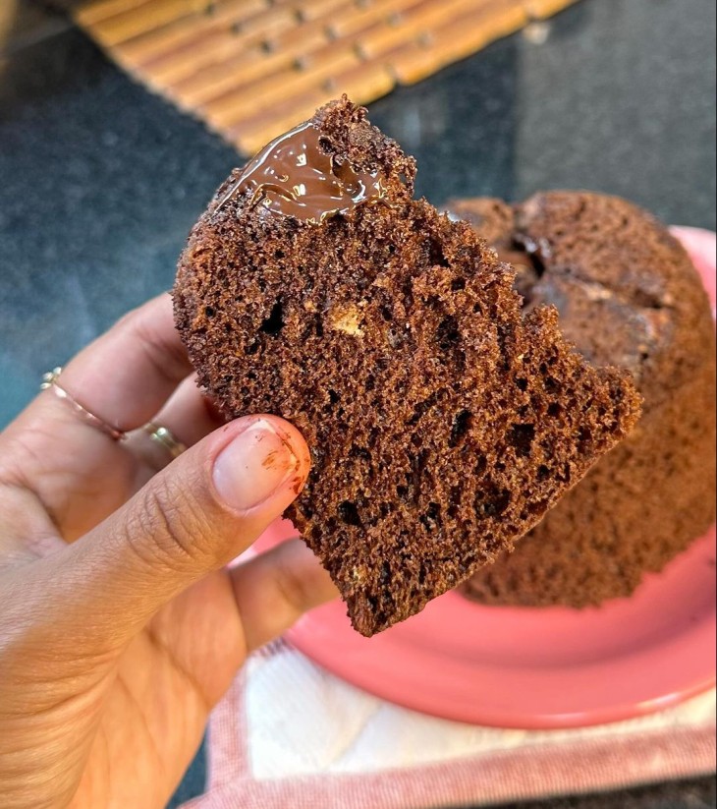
**Measure the straight-line distance from the melted chocolate topping located at 304,179 to point 707,601.**
193 millimetres

**How far apart are the pink plate located at 540,641 and the chocolate cake slice located at 390,365 in real space, point to point?**
148 millimetres

**camera to the melted chocolate topping located at 304,179 distance pls**
244 millimetres

**Give me the range from the camera to point 707,601.**
352 millimetres

**What's the camera depth reading for point 710,516?**
373 millimetres

**More than 600 millimetres between the camera and the chocolate cake slice located at 390,365?**
no

